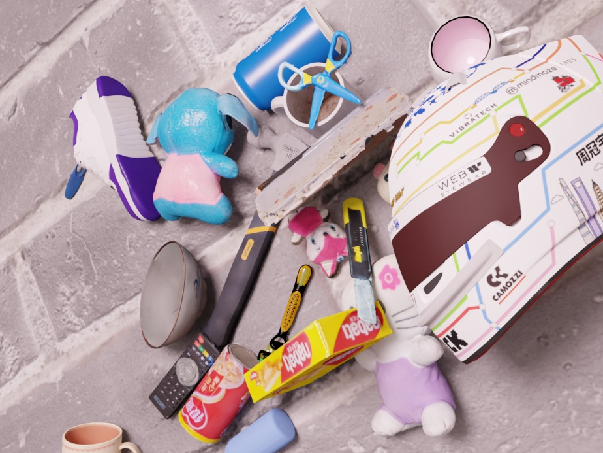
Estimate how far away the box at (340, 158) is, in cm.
72.4
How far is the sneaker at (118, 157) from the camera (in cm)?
92.7
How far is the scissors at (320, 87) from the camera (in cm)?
73.3
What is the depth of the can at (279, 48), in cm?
83.0
